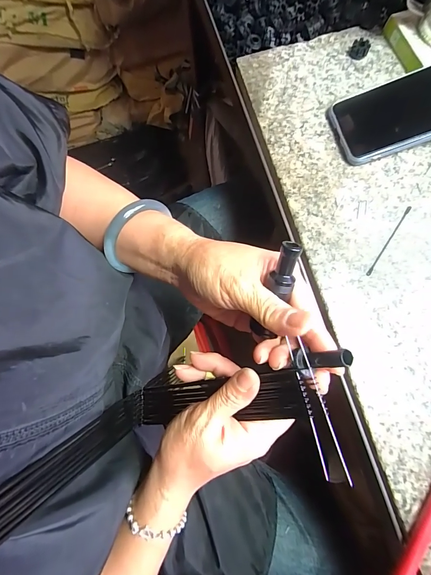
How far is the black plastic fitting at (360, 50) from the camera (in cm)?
34.1
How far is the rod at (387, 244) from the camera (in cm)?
29.3
